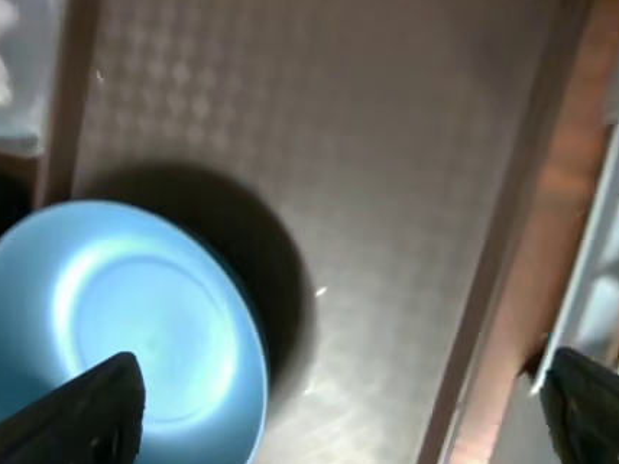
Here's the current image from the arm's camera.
The range from the camera to the spot at pixel (2, 70) is 31.0 cm.
The range from the camera to the dark brown serving tray at pixel (355, 135) is 27.9 cm.
The range from the camera to the large deep-blue bowl at pixel (94, 323) is 33.4 cm.
The range from the camera to the spot at pixel (602, 94) is 24.1 cm.
The range from the camera to the spot at pixel (143, 259) is 30.9 cm.
The range from the camera to the spot at pixel (193, 421) is 32.6 cm.
The spot at pixel (456, 454) is at a depth of 28.9 cm.
Comparing the spot at pixel (52, 28) and the spot at pixel (605, 51), the more distant object is the spot at pixel (52, 28).
